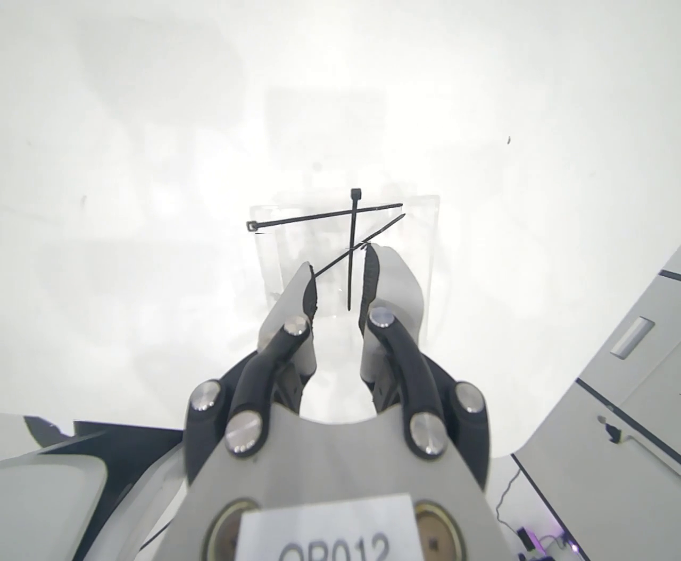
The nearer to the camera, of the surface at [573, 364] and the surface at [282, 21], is the surface at [282, 21].
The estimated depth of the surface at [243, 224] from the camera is 6 inches.
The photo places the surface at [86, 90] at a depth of 5 inches.
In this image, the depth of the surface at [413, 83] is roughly 5 inches.
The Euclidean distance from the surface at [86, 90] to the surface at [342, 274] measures 7 inches.
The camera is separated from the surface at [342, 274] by 7 inches.
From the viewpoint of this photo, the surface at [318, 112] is 5 inches away.
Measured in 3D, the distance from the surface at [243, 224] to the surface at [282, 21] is 4 inches.
